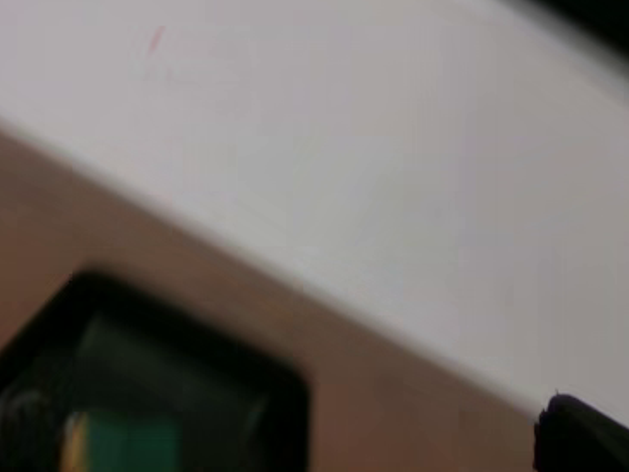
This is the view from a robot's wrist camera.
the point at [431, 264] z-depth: 65 cm
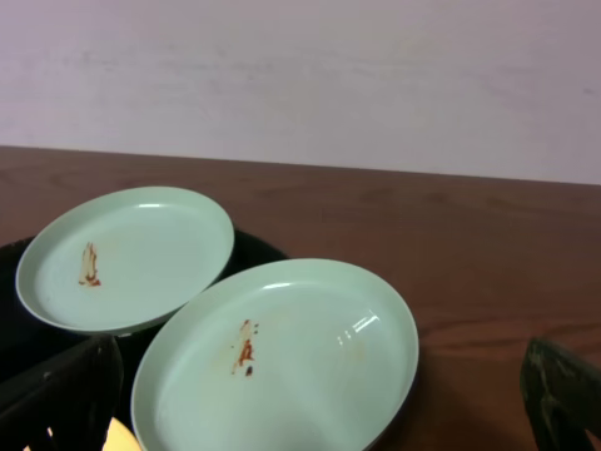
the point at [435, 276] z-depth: 38 cm
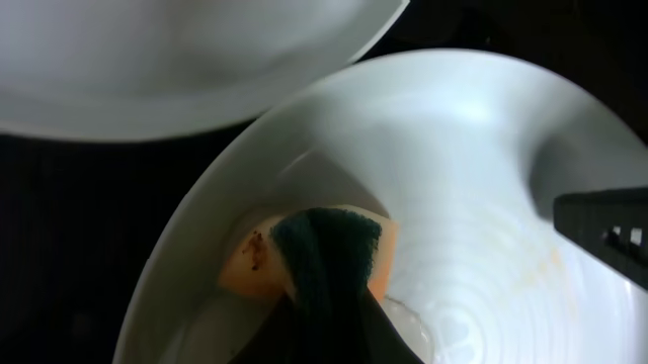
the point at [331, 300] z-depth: 8 cm
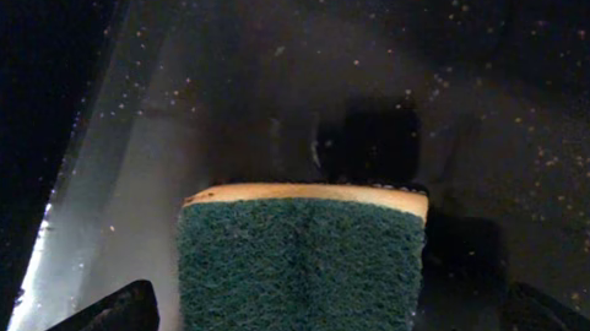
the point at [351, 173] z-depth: 12 cm
